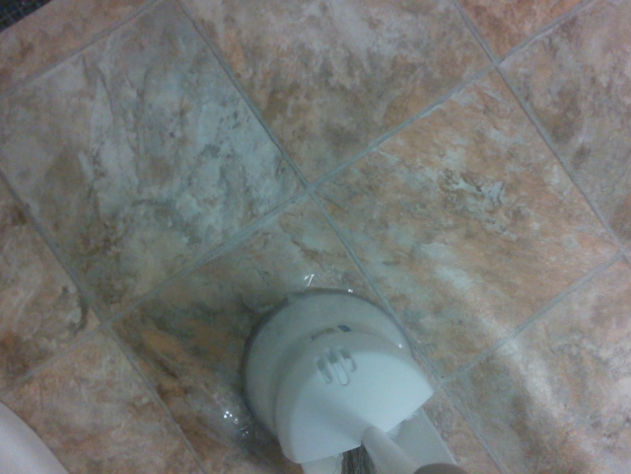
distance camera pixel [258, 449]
Around 486 millimetres.
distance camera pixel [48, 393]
Around 473 millimetres.
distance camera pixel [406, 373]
Around 334 millimetres.
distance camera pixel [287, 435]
Around 329 millimetres.
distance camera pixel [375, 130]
Around 501 millimetres.
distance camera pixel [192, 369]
Around 483 millimetres.
